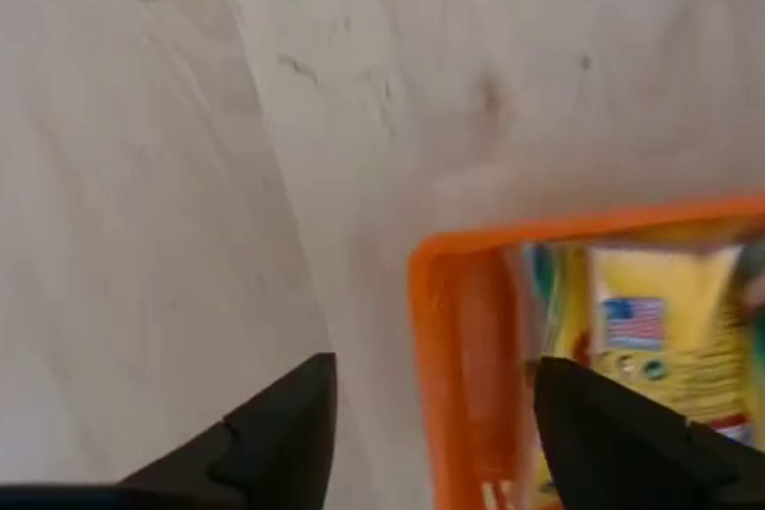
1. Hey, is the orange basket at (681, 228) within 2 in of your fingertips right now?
no
